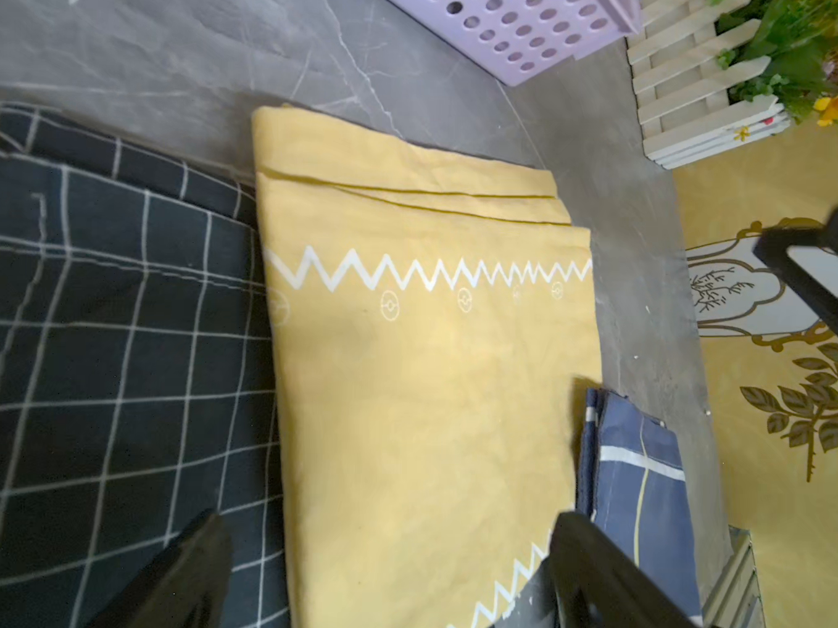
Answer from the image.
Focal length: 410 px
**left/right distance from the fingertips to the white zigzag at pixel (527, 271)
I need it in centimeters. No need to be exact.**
right: 8 centimeters

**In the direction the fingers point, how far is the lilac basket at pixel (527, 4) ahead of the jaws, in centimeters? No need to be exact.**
around 21 centimeters

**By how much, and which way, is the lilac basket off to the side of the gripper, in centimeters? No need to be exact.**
right: 8 centimeters

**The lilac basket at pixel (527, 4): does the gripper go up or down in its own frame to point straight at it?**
up

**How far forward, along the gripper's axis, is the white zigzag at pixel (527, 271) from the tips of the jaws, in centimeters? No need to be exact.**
around 16 centimeters

